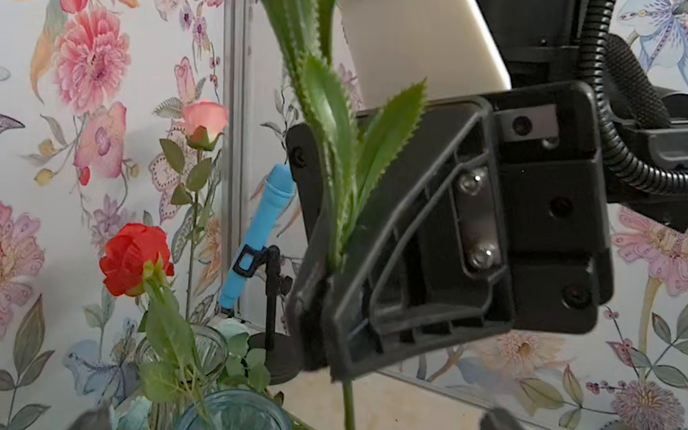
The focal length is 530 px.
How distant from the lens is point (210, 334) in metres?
0.610

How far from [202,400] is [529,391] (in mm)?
618

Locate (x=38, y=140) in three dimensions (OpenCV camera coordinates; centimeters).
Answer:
(-34.9, -8.0, 57.3)

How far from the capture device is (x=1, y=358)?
59.3 centimetres

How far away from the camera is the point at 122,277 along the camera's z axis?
21.45 inches

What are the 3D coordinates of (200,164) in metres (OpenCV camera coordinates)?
(-0.177, -0.060, 0.637)

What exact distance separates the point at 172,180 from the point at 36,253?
26.1 cm

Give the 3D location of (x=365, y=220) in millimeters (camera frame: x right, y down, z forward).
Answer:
(5, 0, 131)

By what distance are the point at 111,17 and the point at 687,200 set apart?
0.631m

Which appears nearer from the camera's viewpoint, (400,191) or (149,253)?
(400,191)

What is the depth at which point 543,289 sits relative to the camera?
0.560ft

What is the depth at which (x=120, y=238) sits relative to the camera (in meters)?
0.540

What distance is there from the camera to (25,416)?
64.5cm

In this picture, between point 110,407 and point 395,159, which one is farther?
point 110,407

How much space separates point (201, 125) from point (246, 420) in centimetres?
31.6

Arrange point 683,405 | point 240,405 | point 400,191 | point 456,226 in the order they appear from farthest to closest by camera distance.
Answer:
1. point 683,405
2. point 240,405
3. point 456,226
4. point 400,191

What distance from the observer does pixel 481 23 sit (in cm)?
16.7

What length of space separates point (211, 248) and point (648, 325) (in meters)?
0.703

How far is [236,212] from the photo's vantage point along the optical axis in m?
1.008

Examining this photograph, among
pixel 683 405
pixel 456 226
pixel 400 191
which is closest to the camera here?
pixel 400 191

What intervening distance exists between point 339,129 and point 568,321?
0.311 feet

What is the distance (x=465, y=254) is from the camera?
164mm

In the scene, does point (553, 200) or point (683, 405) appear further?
point (683, 405)
